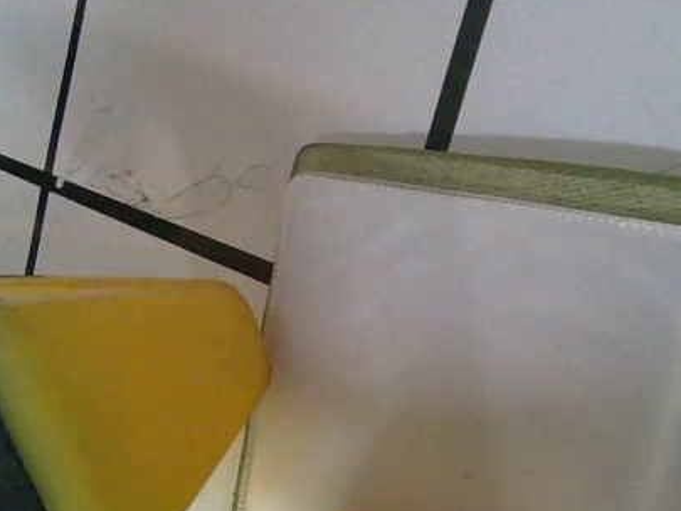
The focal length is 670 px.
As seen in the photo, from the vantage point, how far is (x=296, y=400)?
0.329 ft

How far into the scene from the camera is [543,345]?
7.9cm

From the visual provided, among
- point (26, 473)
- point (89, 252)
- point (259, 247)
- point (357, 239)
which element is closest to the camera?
point (26, 473)

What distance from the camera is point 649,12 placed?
8.2cm

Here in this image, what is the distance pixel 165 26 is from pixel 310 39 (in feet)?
0.13

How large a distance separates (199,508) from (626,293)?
0.09m

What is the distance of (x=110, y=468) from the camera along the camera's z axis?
67mm

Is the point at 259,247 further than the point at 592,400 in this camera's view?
Yes

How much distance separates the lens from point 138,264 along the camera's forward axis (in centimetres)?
13.5

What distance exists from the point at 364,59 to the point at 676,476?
72 millimetres

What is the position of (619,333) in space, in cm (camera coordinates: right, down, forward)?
(3.1, 0.9, 7.4)

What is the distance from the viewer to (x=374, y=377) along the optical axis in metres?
0.09

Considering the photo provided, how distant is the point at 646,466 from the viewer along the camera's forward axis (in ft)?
0.23

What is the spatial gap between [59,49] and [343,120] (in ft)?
0.28

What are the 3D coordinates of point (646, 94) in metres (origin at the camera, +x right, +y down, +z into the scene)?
(0.036, -0.019, 0.081)

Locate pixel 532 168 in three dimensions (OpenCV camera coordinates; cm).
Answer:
(2.3, -1.0, 8.3)

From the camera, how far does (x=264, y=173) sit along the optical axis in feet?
0.38

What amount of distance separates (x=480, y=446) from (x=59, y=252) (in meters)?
0.11

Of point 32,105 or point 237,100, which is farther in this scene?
point 32,105

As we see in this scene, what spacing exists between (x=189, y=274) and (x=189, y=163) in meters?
0.02

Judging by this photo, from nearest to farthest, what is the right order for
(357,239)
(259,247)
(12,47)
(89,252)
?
(357,239), (259,247), (89,252), (12,47)

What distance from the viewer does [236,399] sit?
0.284 ft

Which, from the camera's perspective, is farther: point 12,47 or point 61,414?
point 12,47
